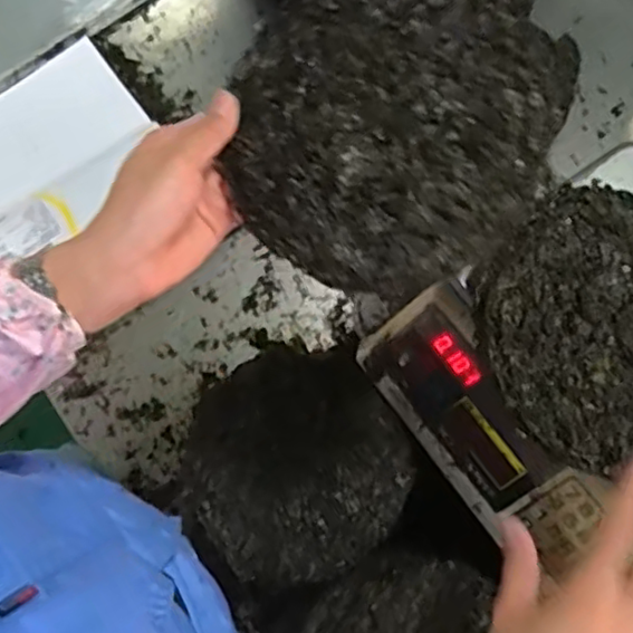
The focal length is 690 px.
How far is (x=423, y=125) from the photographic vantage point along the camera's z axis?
15.85 inches

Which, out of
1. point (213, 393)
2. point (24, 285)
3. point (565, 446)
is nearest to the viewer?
point (24, 285)

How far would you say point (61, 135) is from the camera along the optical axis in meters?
0.99

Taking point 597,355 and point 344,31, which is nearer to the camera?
point 344,31

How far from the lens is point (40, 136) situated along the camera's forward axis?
38.97 inches

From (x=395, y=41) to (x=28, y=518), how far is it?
32.9cm

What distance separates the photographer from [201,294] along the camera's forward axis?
89.7 cm

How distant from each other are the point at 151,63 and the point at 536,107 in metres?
0.77

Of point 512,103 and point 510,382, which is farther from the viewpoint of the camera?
point 510,382

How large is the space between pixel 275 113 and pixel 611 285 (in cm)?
26.9

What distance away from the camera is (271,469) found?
2.026 feet

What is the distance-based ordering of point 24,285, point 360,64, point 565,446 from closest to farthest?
1. point 24,285
2. point 360,64
3. point 565,446

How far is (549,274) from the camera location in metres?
0.50

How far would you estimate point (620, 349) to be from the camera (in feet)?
1.59

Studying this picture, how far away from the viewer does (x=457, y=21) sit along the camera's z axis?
1.342 feet

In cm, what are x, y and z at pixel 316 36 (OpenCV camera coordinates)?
(0.0, -17.3, 42.6)

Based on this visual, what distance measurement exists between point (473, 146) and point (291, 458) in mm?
335

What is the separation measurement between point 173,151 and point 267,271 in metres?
0.52

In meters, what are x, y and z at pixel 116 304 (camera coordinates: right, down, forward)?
(-0.115, -0.007, 0.397)

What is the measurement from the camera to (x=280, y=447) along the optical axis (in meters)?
0.62

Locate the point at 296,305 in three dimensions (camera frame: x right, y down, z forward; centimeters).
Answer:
(-2.6, -1.4, 89.5)

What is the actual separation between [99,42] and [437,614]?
0.90 metres

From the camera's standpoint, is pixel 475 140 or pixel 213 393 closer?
pixel 475 140
